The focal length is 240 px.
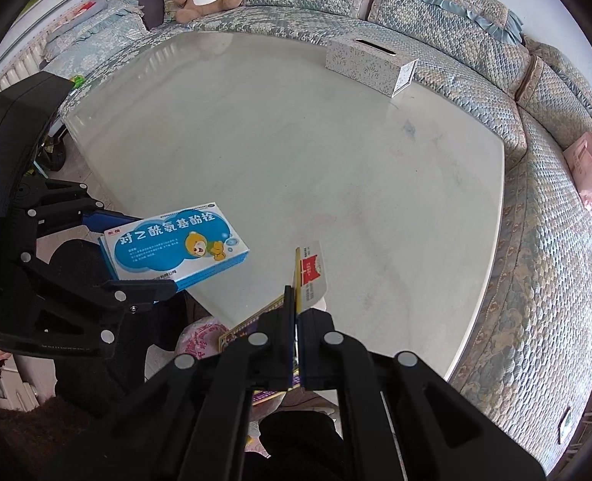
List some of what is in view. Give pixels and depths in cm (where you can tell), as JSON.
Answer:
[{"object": "teddy bear", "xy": [203, 2]}, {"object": "quilted blue-green sofa", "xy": [542, 220]}, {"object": "flattened purple-and-gold playing-card box", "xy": [304, 273], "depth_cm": 11.6}]

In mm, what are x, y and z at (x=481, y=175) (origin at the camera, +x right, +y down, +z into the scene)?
(363, -124, 341)

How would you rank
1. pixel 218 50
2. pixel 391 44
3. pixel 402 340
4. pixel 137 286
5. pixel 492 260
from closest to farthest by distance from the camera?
1. pixel 137 286
2. pixel 402 340
3. pixel 492 260
4. pixel 218 50
5. pixel 391 44

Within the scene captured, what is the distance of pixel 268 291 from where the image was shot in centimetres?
27.2

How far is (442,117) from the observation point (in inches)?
15.73

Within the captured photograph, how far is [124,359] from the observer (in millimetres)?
325

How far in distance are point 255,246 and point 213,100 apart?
1.139 ft

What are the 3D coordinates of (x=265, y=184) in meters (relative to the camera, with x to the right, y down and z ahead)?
(-0.043, -0.079, 0.326)

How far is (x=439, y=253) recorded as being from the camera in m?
0.285

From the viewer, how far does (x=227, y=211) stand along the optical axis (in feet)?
1.020

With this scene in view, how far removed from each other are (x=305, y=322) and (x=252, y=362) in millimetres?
28

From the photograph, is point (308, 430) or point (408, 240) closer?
point (408, 240)

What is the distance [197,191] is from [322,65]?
17.37 inches

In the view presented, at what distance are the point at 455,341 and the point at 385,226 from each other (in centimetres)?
19.0

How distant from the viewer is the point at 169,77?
0.479 m

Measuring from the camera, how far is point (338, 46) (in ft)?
1.261

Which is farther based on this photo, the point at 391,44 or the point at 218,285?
the point at 391,44

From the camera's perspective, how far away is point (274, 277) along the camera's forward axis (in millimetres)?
278
